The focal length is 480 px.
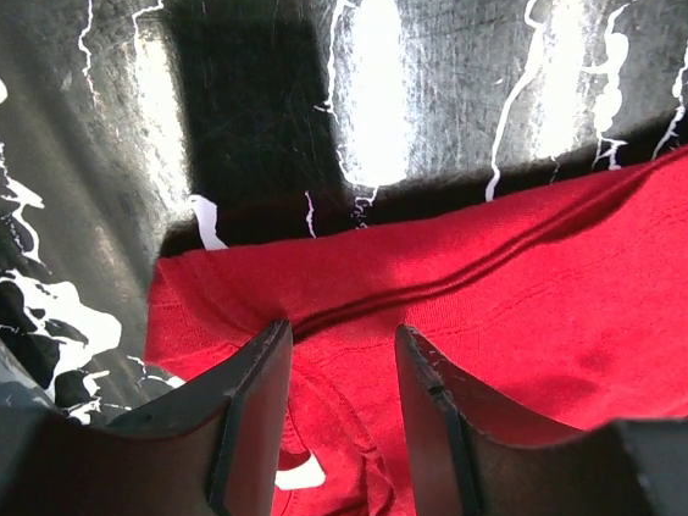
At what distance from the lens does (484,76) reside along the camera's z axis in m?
0.13

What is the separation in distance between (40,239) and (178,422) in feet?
0.32

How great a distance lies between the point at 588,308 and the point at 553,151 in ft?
0.19

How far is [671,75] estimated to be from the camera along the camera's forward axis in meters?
0.14

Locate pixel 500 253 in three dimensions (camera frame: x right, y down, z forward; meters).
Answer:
(0.047, -0.001, 0.143)

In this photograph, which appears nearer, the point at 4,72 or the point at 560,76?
the point at 4,72

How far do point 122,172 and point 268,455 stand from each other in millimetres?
85

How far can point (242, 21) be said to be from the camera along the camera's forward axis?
117 millimetres

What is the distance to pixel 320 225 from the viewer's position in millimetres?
151

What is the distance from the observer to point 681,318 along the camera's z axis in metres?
0.18

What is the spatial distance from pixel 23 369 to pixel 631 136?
8.38 inches

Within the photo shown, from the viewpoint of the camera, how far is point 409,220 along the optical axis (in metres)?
0.16

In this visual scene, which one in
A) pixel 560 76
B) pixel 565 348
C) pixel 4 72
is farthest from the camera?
pixel 565 348

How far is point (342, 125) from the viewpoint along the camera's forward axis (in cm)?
13.5

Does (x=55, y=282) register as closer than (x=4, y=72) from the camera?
No

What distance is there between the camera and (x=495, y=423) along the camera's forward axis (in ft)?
0.24

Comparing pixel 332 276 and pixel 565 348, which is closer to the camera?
pixel 332 276

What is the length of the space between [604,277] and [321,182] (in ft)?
0.34

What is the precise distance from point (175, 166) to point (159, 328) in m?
0.05

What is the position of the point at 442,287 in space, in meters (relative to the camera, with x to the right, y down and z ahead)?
(0.030, 0.009, 0.146)

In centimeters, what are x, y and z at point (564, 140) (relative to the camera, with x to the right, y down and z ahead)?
(7.0, -3.7, 15.0)

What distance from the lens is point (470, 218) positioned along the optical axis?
0.14 m

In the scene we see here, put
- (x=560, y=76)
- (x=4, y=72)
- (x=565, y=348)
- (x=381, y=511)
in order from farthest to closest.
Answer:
(x=381, y=511) → (x=565, y=348) → (x=560, y=76) → (x=4, y=72)
